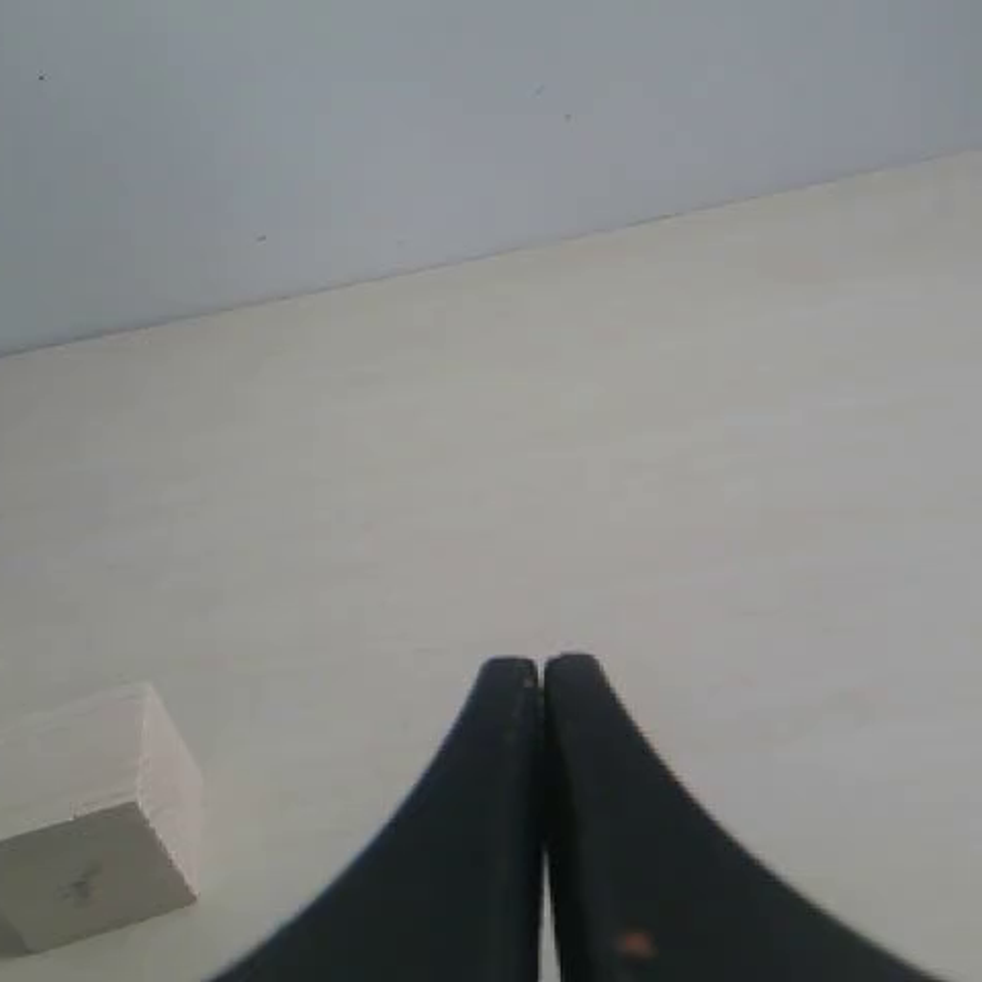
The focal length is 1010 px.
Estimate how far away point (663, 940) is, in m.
0.06
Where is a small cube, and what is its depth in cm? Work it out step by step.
Location: (88, 815)
Edges: (40, 711), (111, 929)
Apparent size = √((111 − 40)² + (929 − 711)²) = 229 px
True size ≈ 6.7 cm
Distance from the camera = focal length × true size ÷ apparent size = 1010 × 6.7 ÷ 229 = 29.6 cm
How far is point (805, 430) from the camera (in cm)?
45.6
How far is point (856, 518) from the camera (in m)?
0.40
